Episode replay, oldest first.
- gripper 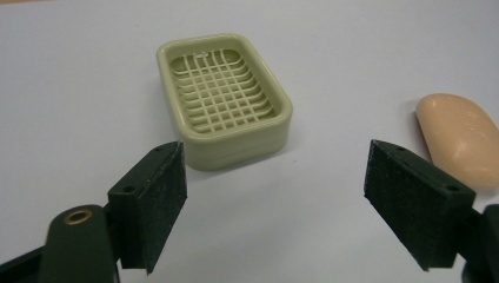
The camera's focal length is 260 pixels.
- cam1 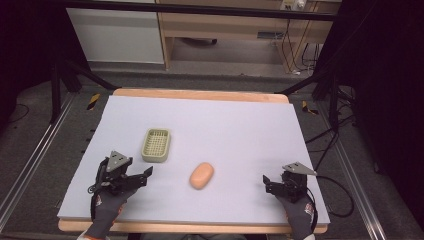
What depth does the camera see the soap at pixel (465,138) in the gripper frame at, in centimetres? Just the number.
18.7
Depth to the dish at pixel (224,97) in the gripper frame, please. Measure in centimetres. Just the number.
21.0
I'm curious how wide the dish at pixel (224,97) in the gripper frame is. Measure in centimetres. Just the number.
8.5
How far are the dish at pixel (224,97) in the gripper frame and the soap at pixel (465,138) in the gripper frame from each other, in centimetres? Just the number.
18.5
